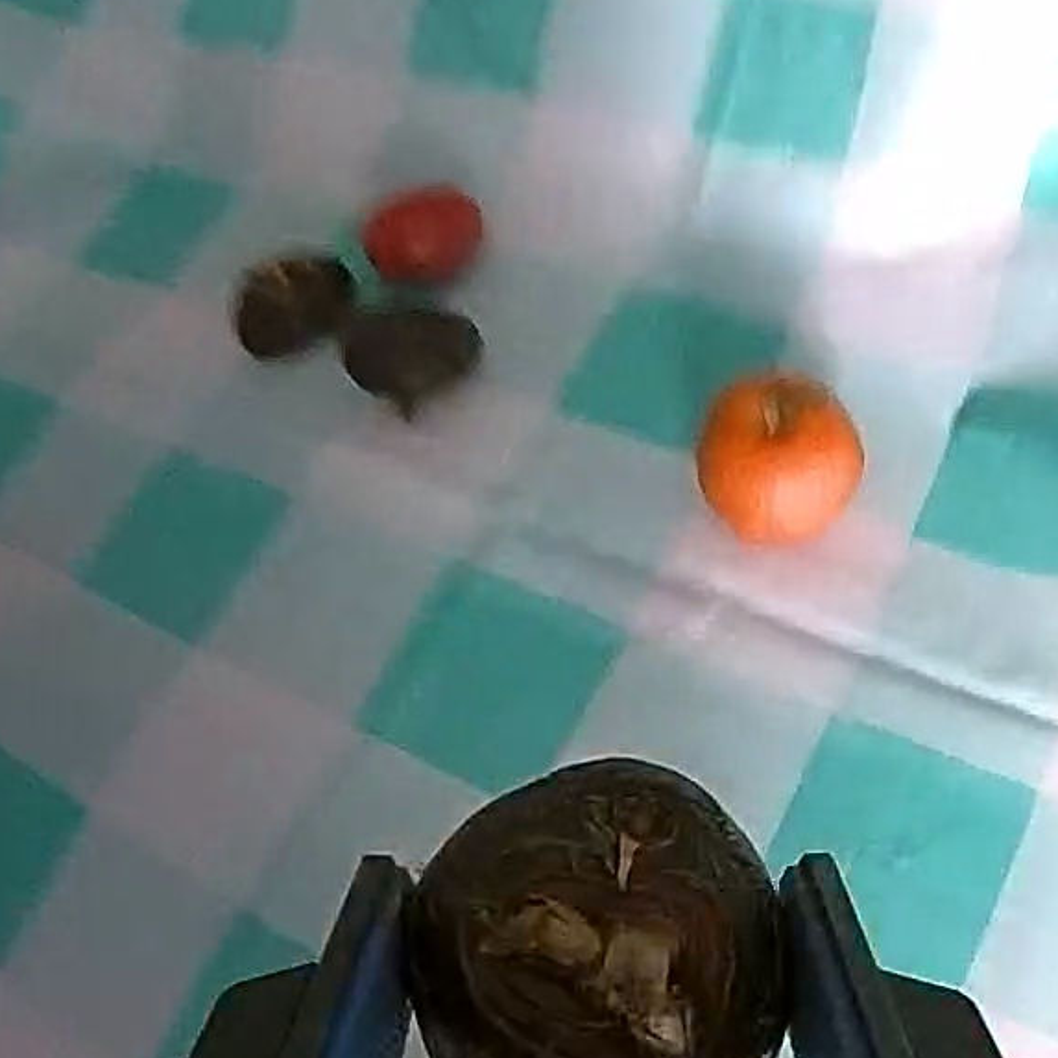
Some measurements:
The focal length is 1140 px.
Using a depth slice that isolates whichever of the dark brown fruit @ [597, 957] and the red tomato @ [421, 233] is nearer, would the slice contain the red tomato @ [421, 233]?
Answer: no
If this photo were printed on clear film and viewed from the back, would the orange fruit @ [776, 456] be on the left or right of the dark brown fruit @ [597, 957]?
Answer: left
A time-of-flight sensor at the camera times light round trips. Which gives the longer round trip: the dark brown fruit @ [597, 957] or the red tomato @ [421, 233]?
Answer: the red tomato
With y growing downward, would a filter keeping objects whose y is smaller than the y of the red tomato @ [421, 233] keep the orange fruit @ [776, 456]?
Answer: no
If someone pokes the right side of the orange fruit @ [776, 456] from the camera's perspective, does it slide farther or closer with respect to the red tomato @ [421, 233]?
Answer: closer
If you reflected this image in a mirror held along its bottom edge, would the reflection show the red tomato @ [421, 233] to the left or right of the dark brown fruit @ [597, 957]?
Answer: left
